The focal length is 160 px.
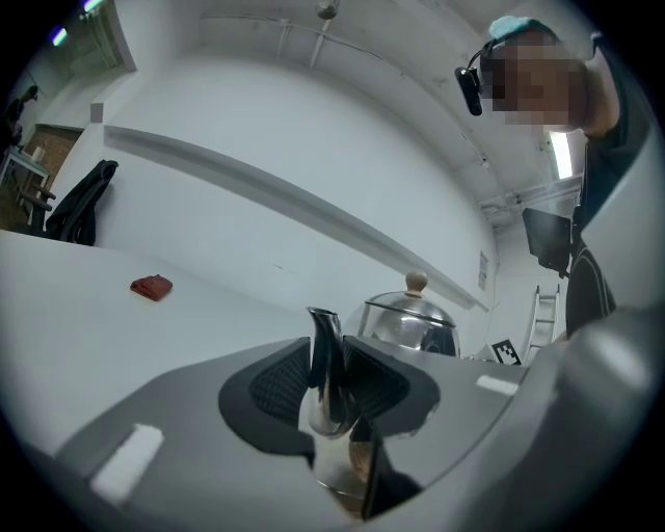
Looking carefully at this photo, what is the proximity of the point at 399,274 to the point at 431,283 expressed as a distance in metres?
0.503

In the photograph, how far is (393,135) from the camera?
1284mm

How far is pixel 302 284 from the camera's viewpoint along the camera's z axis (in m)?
1.040

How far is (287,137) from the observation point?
2.948 ft

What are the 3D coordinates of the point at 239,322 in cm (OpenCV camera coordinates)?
(-29.0, 18.4, 43.6)

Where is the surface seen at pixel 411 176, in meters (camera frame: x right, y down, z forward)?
(0.783, -0.864, 1.317)

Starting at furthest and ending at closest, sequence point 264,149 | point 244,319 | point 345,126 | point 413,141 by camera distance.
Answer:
point 413,141, point 345,126, point 264,149, point 244,319

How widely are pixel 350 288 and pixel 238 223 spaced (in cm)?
90.3

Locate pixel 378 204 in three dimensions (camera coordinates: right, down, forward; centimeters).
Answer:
(35.9, -46.1, 113.0)

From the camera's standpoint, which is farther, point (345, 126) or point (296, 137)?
point (345, 126)

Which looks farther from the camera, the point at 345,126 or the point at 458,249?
the point at 458,249

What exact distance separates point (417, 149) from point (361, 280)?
162.8 centimetres

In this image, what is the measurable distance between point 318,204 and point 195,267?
0.903 m

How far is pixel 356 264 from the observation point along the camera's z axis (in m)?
1.192

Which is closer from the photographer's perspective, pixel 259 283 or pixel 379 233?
pixel 259 283

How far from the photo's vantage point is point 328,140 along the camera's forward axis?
3.323ft

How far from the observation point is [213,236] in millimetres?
852

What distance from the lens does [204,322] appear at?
0.327 metres

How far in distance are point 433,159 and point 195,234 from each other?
250.4cm

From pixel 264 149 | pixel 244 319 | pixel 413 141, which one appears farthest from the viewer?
pixel 413 141

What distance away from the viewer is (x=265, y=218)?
0.974 m

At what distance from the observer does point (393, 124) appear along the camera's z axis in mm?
1310

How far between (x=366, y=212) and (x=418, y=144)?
1323 mm
